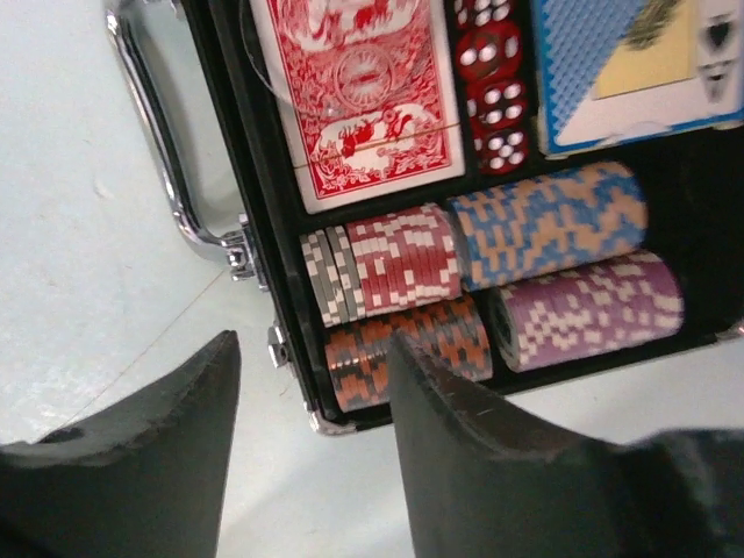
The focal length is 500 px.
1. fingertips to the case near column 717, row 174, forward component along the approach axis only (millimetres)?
77 millimetres
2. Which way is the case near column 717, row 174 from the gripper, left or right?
right
